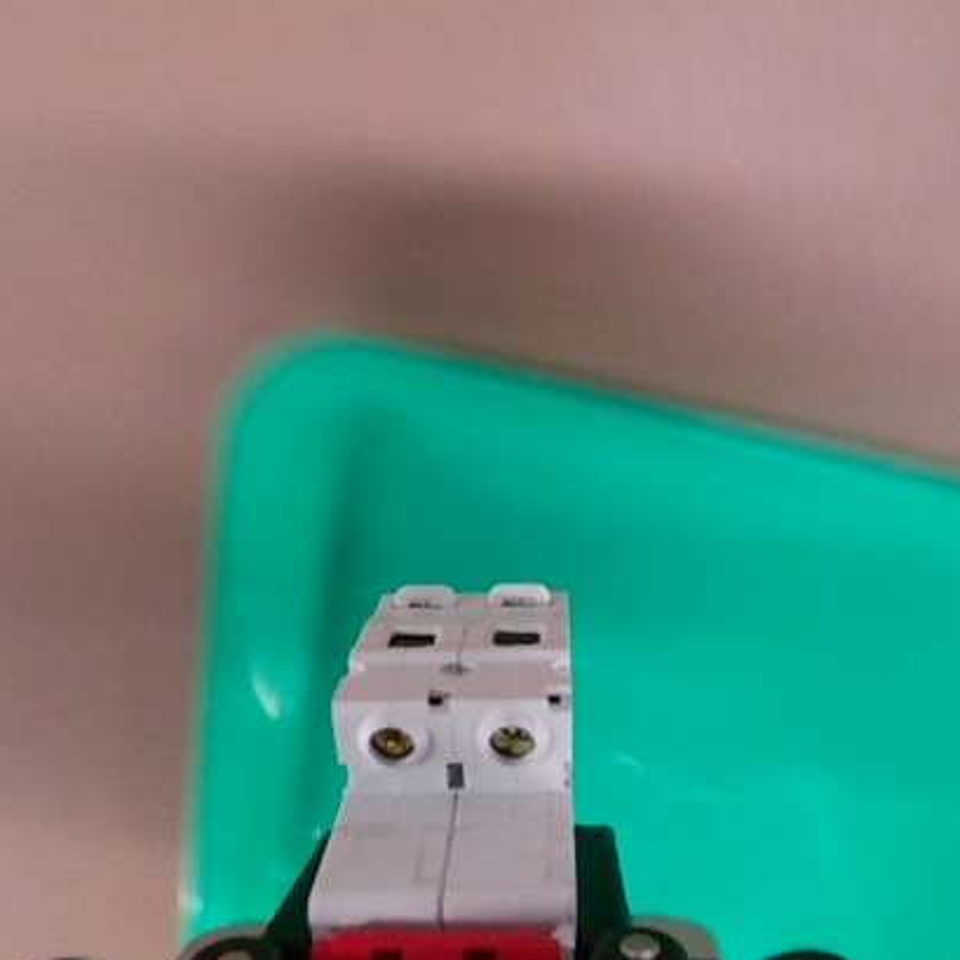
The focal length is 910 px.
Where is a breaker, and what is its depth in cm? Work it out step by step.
Position in the image: (442, 897)
Endpoints: (327, 843), (573, 843)
Size in the image = 573 - 327 = 246 px
Physical size ≈ 3.5 cm
Depth = focal length * physical size / size in the image = 910 * 3.5 / 246 = 12.9 cm
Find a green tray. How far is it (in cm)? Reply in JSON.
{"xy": [918, 721], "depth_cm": 28.7}
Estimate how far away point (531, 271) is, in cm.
24.9
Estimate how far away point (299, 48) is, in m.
0.233
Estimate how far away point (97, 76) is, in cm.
24.1
